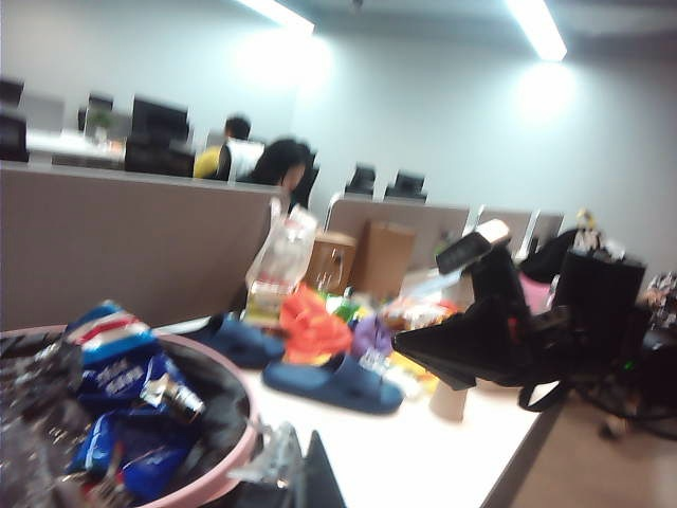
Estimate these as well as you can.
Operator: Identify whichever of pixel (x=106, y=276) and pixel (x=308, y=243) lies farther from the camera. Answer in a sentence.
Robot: For pixel (x=106, y=276) versus pixel (x=308, y=243), the deeper object is pixel (x=308, y=243).
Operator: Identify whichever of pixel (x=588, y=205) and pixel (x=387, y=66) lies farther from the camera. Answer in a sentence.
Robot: For pixel (x=588, y=205) versus pixel (x=387, y=66), the deeper object is pixel (x=387, y=66).
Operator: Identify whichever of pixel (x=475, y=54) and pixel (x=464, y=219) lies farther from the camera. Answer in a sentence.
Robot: For pixel (x=475, y=54) versus pixel (x=464, y=219), the deeper object is pixel (x=475, y=54).
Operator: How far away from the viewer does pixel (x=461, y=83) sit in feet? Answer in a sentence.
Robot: The range from the camera to pixel (x=461, y=83) is 16.5ft.
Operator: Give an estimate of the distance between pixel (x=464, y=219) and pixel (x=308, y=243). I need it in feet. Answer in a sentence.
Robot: The vector from pixel (x=464, y=219) to pixel (x=308, y=243) has a length of 4.6ft.
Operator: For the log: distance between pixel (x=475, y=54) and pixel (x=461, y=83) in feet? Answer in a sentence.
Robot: A straight line from pixel (x=475, y=54) to pixel (x=461, y=83) would be 1.0ft long.
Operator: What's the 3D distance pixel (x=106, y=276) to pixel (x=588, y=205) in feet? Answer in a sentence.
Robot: The distance of pixel (x=106, y=276) from pixel (x=588, y=205) is about 14.7ft.
